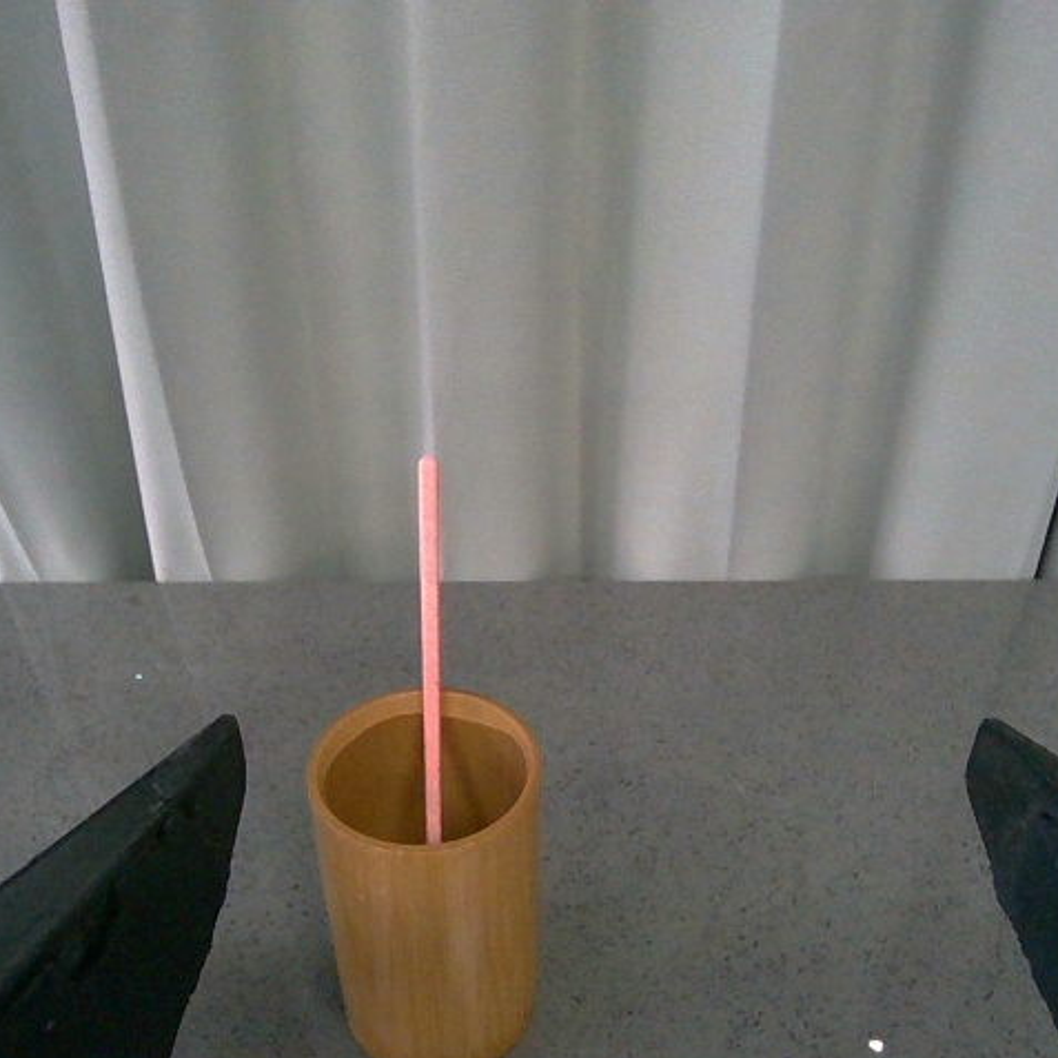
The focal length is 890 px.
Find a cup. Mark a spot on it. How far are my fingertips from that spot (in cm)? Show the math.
Where the fingertips would meet: pixel (584, 742), depth: about 10.0 cm
Cup: pixel (433, 926), depth: about 29.4 cm
Ahead = object depth - fingertip depth = 29.4 - 10.0 = 19.4 cm
Right of the fingertips: about -3.5 cm
Down from the fingertips: about 10.5 cm
Total distance = sqrt(ahead^2 + right^2 + down^2) = sqrt(19.4^2 + (-3.5)^2 + 10.5^2) = 22.3 cm
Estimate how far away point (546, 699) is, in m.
0.541
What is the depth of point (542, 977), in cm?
37.7
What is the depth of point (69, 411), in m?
0.610
